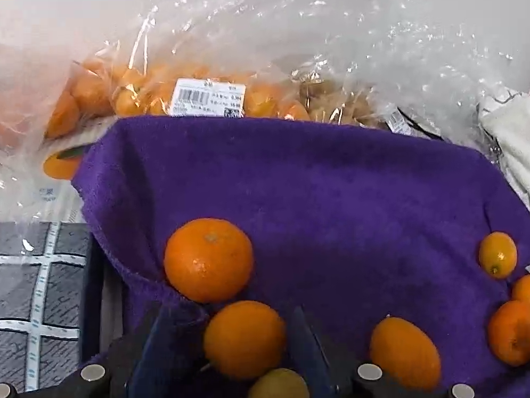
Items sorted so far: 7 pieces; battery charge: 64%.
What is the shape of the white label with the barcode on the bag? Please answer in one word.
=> Rectangular
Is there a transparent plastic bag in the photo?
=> Yes, there is.
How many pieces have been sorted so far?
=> Seven pieces have been sorted so far.
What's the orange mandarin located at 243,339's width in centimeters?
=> 3.1
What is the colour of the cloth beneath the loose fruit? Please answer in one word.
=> Purple
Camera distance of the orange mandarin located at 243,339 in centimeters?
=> 11.4
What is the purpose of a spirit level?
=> A spirit level is used to check whether a surface is perfectly horizontal or vertical.
